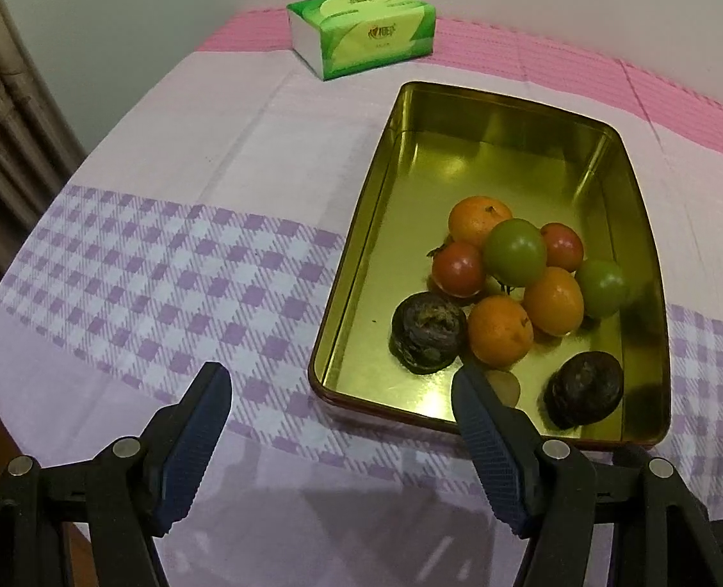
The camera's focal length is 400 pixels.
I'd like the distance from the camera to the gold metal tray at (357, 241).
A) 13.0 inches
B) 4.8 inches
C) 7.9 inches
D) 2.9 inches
C
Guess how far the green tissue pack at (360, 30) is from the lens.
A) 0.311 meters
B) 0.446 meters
A
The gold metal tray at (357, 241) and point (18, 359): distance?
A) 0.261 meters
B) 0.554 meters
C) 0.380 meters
A
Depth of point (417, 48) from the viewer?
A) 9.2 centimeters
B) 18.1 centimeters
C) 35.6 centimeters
C
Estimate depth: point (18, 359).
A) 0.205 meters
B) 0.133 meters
A
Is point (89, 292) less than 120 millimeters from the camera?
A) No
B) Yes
A
